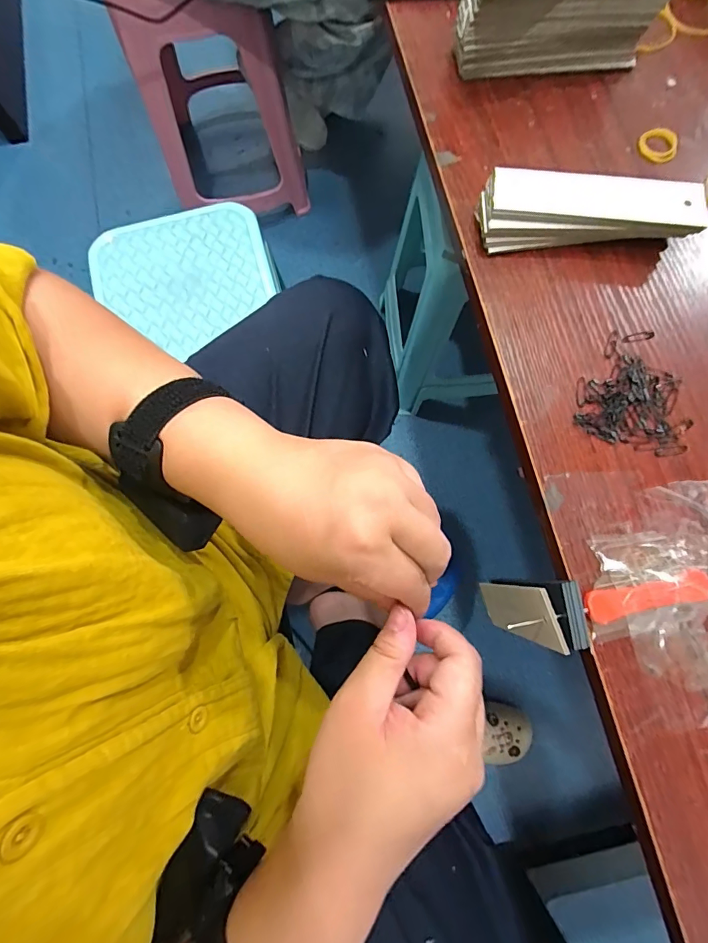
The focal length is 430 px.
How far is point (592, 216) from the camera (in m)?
0.257
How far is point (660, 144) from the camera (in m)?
0.293
